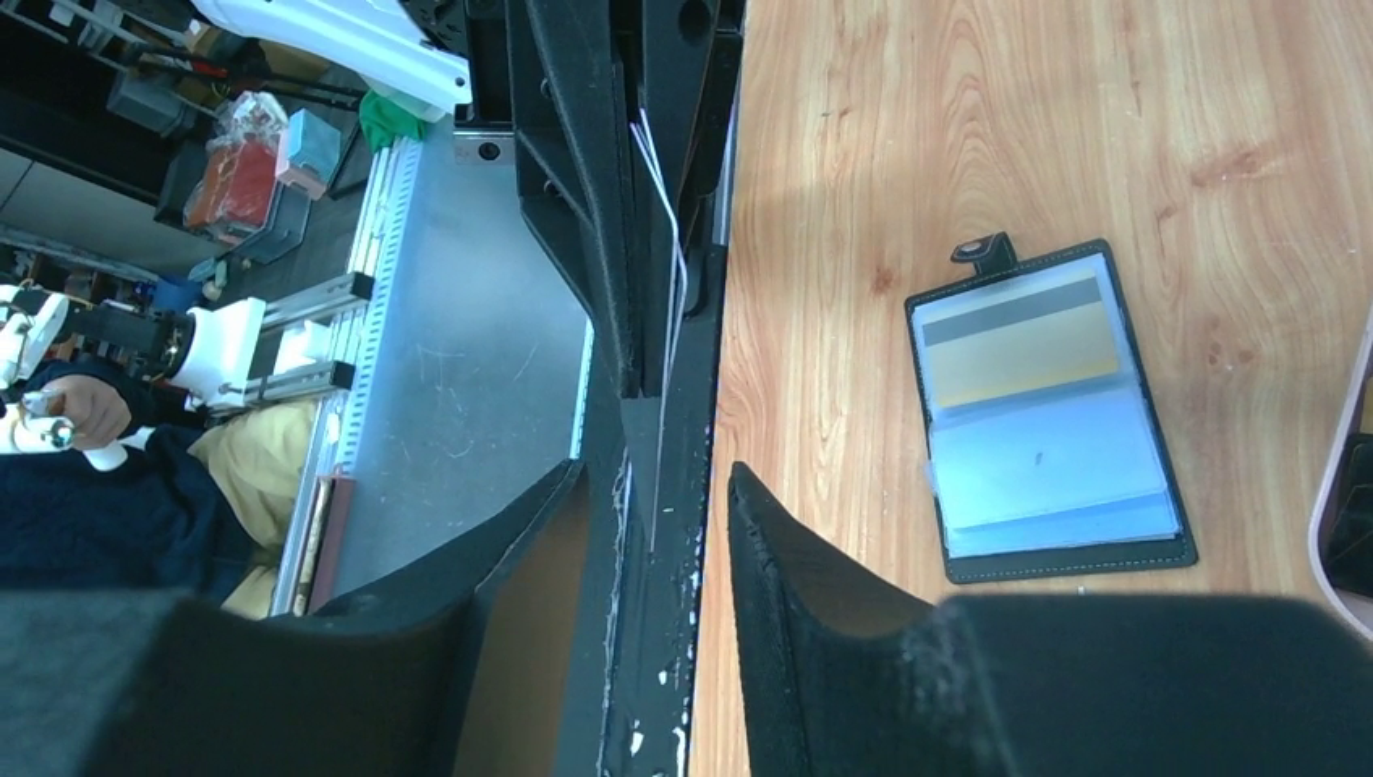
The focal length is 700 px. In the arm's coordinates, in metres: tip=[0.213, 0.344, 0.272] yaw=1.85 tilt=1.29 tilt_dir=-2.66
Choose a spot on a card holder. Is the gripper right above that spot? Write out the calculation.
Card holder: at (1051, 468)
Going straight down, the gripper lands at: (965, 572)
Offset right in the picture: about 0.048 m
Offset up in the picture: about 0.041 m
Picture right, in the arm's axes = (cos(yaw), sin(yaw)) = (cos(1.85), sin(1.85)) = (-0.276, 0.961)
Picture up, in the arm's axes = (-sin(yaw), cos(yaw)) = (-0.961, -0.276)
Move = offset right * picture right + offset up * picture up = 0.048 * (-0.276, 0.961) + 0.041 * (-0.961, -0.276) = (-0.053, 0.035) m
Target = tip + move = (0.213, 0.344) + (-0.053, 0.035) = (0.160, 0.379) m
Distance to move = sqrt((-0.053)^2 + 0.035^2) = 0.064 m
Lined up (within 0.02 m)? 0.064 >= 0.02, so no
